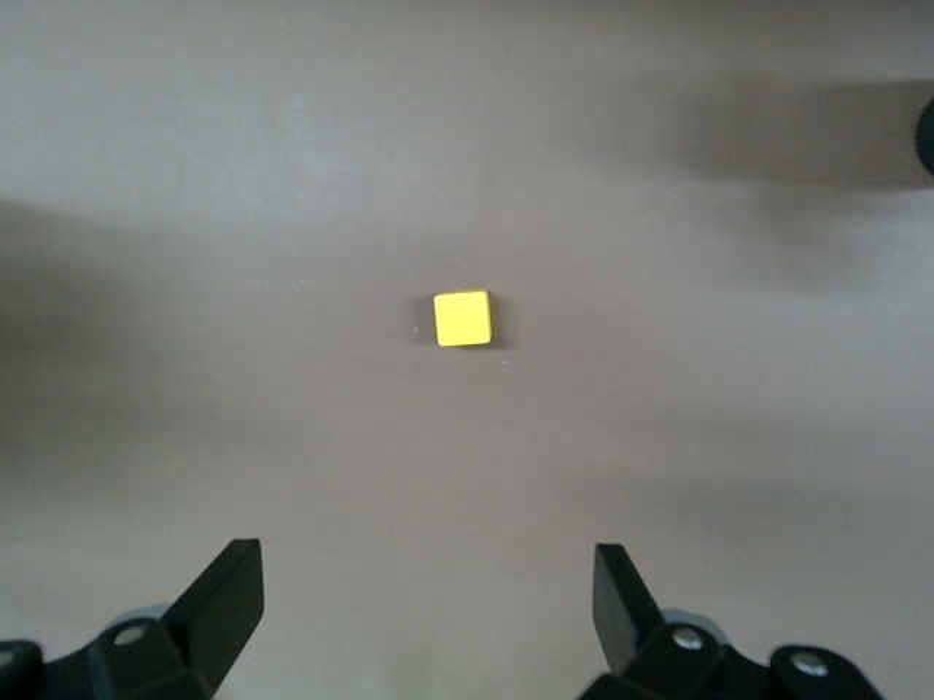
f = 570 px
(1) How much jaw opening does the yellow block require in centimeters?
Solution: About 5.0 centimetres.
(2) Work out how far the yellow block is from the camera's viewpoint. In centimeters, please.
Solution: About 53.8 centimetres.
